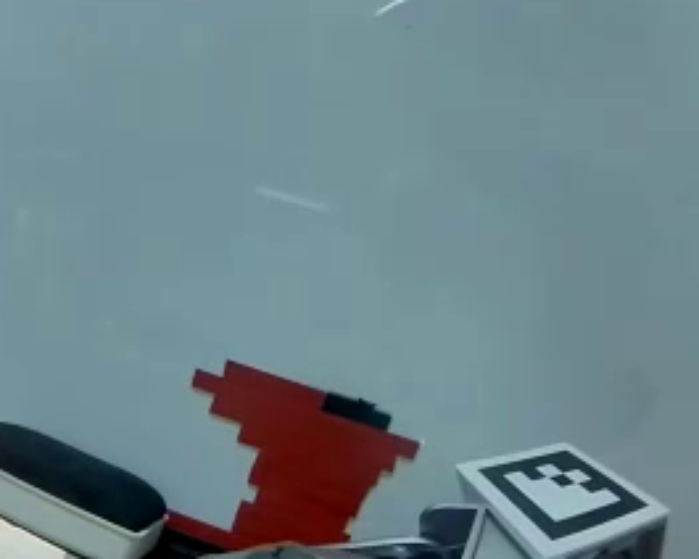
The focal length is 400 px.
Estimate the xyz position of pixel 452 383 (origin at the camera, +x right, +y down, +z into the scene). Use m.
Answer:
(0.059, 0.057, 0.221)

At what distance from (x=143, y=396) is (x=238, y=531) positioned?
0.309ft

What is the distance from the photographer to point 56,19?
24.5 centimetres

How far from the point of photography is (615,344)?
24.1 centimetres

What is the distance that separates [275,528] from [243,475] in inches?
1.39

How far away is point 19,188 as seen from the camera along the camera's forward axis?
0.21 m

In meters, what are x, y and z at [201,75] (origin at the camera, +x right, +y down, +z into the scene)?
(-0.091, -0.138, 0.244)

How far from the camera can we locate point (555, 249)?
248mm

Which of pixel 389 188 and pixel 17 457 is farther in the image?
pixel 389 188

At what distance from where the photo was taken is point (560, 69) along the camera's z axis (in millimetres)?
281

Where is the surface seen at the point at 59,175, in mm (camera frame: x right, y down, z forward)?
(-184, -77, 220)

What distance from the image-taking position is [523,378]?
0.745ft

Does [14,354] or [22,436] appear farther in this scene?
[14,354]

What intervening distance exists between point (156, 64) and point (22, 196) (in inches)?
5.02

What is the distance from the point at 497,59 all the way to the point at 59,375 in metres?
0.36

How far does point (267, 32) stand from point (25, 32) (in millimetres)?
201

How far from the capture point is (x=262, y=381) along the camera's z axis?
0.677 ft

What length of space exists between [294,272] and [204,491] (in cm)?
13.4

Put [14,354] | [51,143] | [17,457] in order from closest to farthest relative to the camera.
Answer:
[17,457] → [14,354] → [51,143]

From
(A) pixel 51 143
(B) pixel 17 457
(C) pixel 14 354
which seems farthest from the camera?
(A) pixel 51 143

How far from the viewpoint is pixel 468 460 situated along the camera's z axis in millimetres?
213

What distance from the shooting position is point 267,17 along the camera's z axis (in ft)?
0.85
